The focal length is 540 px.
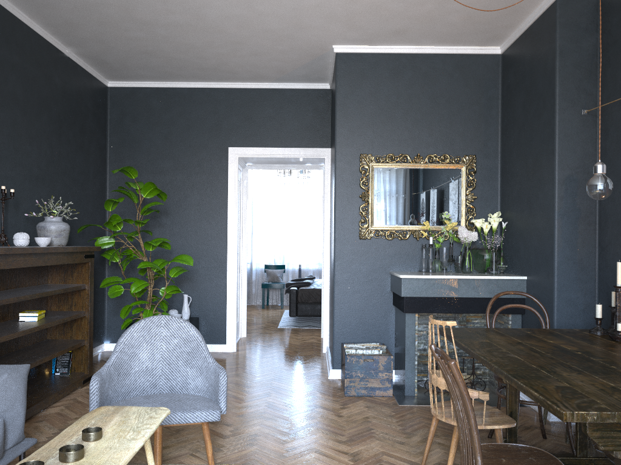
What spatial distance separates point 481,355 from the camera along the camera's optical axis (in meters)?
2.39

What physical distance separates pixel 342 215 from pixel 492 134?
1.54 metres

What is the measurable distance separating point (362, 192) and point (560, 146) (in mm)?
1668

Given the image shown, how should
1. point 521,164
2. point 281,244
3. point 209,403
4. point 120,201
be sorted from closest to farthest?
point 209,403 → point 521,164 → point 120,201 → point 281,244

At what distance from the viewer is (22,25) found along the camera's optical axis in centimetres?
425

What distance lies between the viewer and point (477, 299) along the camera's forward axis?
14.0 ft

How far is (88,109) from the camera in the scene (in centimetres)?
551

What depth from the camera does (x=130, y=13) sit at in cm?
419

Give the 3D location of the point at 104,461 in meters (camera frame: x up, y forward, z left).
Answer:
(-0.67, 1.63, 0.62)

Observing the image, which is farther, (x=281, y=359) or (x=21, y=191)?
(x=281, y=359)

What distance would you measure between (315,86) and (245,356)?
10.1 feet

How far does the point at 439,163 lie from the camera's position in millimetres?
4844

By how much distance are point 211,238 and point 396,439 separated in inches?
133

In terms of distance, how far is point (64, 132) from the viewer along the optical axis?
16.3ft

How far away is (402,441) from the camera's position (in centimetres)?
331

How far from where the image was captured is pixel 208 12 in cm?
417

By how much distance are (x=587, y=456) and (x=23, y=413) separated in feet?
9.72

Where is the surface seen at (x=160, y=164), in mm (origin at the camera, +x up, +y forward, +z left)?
(852, 6009, 1677)

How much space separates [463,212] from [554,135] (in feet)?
3.95

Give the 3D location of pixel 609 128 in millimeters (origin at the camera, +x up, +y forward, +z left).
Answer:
(758, 3619, -2014)

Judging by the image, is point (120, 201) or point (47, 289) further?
point (120, 201)

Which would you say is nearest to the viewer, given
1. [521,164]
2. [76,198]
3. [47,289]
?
[47,289]

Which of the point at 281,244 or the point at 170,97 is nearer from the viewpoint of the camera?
the point at 170,97
